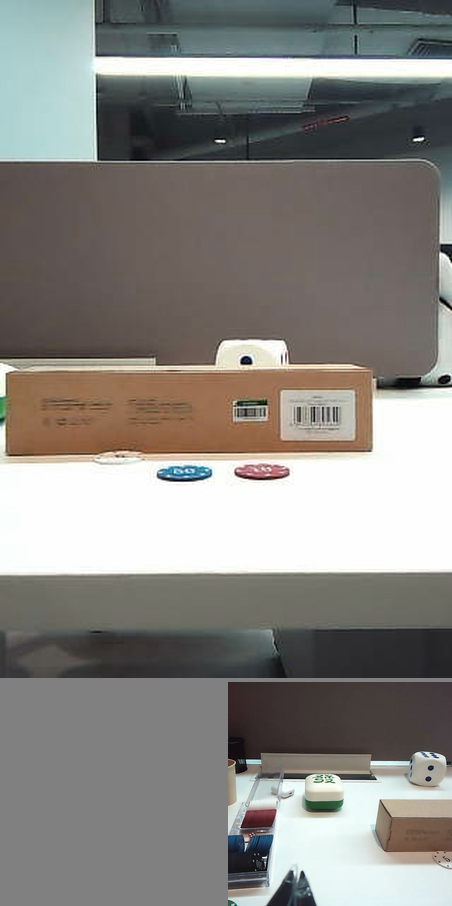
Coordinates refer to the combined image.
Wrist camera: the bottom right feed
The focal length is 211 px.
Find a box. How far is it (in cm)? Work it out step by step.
Location: (419, 824)
Edge pixels: (418, 799), (418, 851)
Apparent span = 851 − 799 = 52 px
True span ≈ 9.0 cm
Depth = focal length × true span / apparent span = 211 × 9.0 / 52 = 36.5 cm
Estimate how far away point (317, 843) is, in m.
0.374
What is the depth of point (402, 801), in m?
0.379
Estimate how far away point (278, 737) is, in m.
0.710
